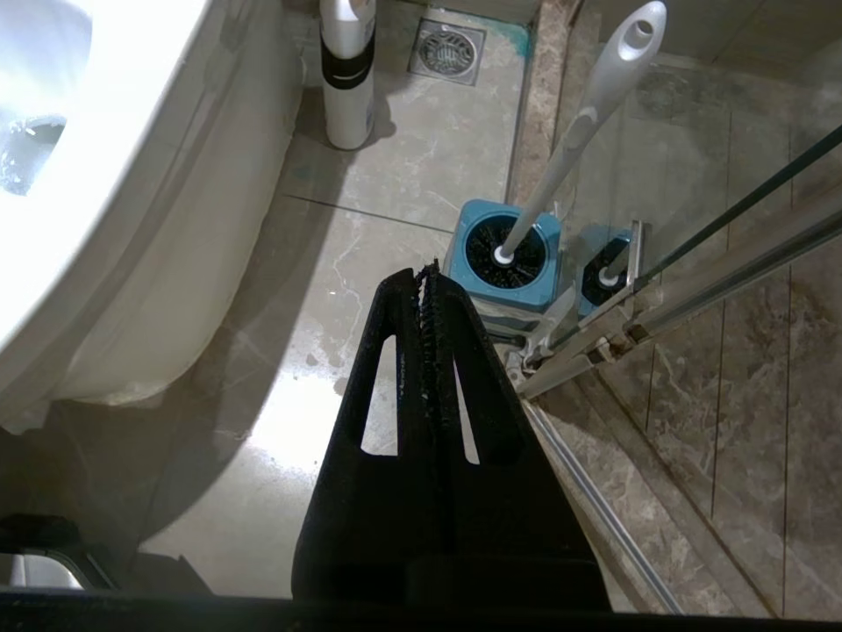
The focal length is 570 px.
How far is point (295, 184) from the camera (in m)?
0.752
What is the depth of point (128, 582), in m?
0.604
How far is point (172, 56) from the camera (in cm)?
33.2
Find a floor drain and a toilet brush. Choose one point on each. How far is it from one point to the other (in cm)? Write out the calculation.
Floor drain: at (448, 45), depth: about 82.0 cm
Toilet brush: at (503, 255), depth: about 55.6 cm
Gap in the image plane: about 33.6 cm
Depth gap = 82.0 - 55.6 = 26.4 cm
Straight-line distance = sqrt(gap in the image plane^2 + depth gap^2) = sqrt(33.6^2 + 26.4^2) = 42.7 cm
